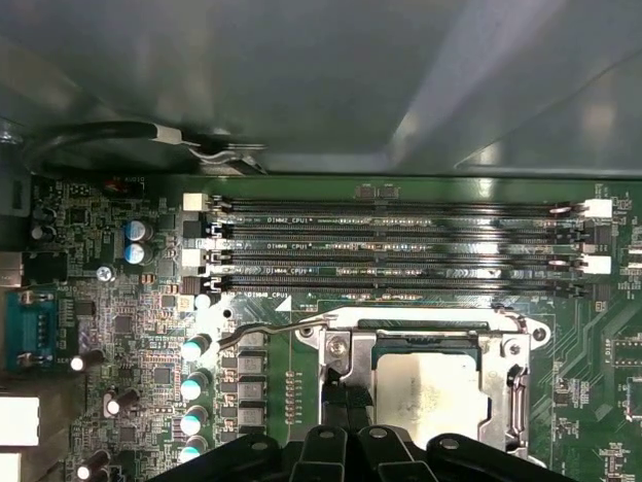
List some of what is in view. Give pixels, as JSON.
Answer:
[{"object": "thin wire lever", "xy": [271, 330]}]

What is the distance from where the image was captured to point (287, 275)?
0.167 metres

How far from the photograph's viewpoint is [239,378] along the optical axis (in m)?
0.165

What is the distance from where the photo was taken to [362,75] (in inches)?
3.28

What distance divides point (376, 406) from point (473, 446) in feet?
0.188

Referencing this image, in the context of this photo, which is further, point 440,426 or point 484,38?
point 440,426

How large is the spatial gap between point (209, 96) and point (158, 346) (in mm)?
113

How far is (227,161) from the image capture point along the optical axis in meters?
0.150

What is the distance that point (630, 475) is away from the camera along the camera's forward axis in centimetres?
16.5

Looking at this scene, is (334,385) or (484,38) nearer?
(484,38)

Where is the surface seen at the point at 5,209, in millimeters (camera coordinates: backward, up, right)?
(-124, 10, -97)

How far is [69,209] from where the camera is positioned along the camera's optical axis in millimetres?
169

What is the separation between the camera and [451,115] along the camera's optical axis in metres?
0.101

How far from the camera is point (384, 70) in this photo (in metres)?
0.081

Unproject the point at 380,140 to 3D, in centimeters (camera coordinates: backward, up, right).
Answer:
(-13.2, 3.2, 1.9)

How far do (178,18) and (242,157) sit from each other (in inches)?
3.38

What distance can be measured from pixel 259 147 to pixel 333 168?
0.034 m
